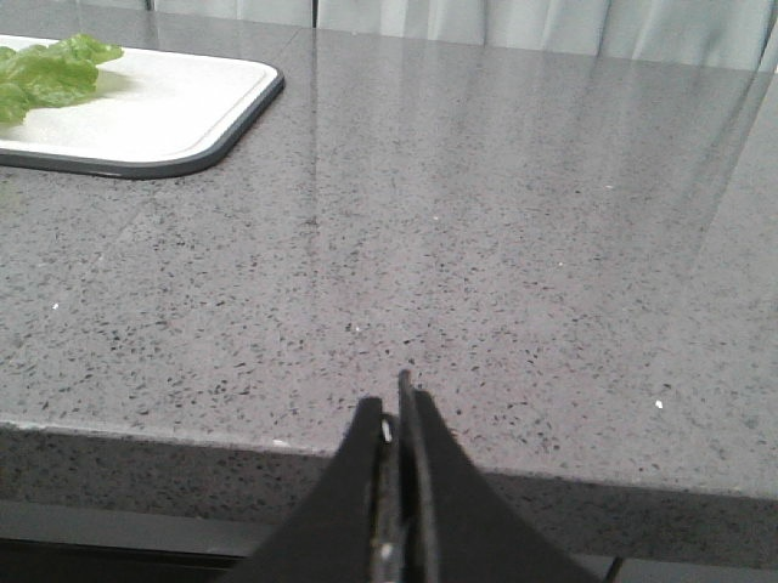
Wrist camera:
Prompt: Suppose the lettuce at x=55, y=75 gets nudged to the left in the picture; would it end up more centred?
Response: No.

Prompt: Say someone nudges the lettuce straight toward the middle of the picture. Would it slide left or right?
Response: Right.

